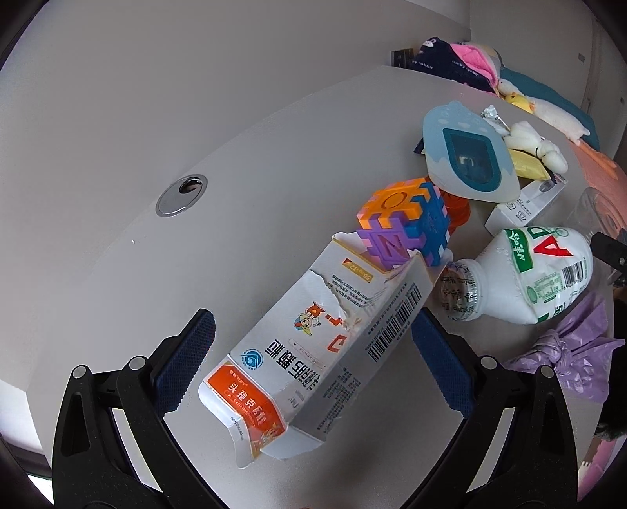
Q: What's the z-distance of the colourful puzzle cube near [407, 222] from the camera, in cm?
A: 10.9 cm
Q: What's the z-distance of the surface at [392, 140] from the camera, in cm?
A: 23.8 cm
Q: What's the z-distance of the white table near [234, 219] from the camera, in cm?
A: 19.2 cm
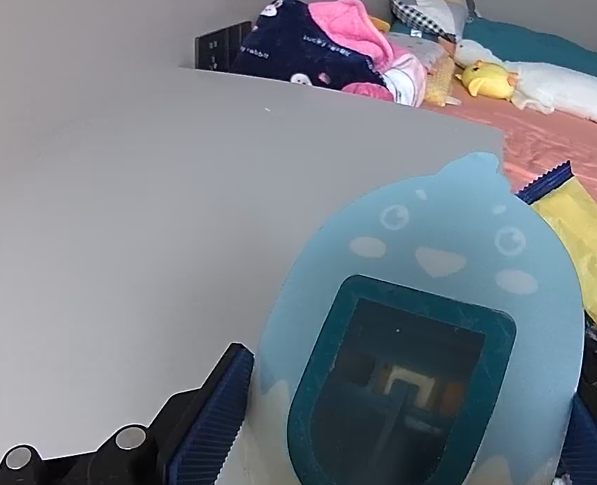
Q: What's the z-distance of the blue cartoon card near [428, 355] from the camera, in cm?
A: 9.0 cm
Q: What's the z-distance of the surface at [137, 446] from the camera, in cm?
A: 7.5 cm
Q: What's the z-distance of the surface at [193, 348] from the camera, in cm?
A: 23.4 cm
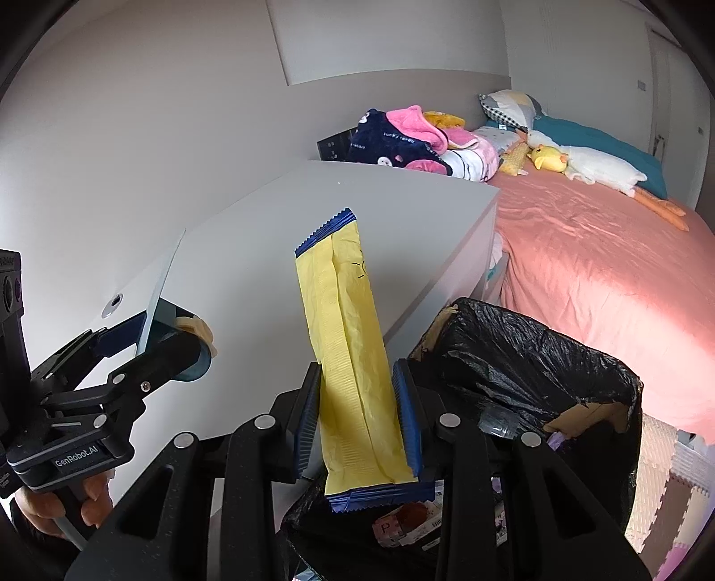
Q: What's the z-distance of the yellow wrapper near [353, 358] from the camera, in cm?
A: 10.7 cm
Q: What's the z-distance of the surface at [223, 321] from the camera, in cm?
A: 28.6 cm
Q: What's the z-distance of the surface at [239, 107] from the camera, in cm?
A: 45.0 cm
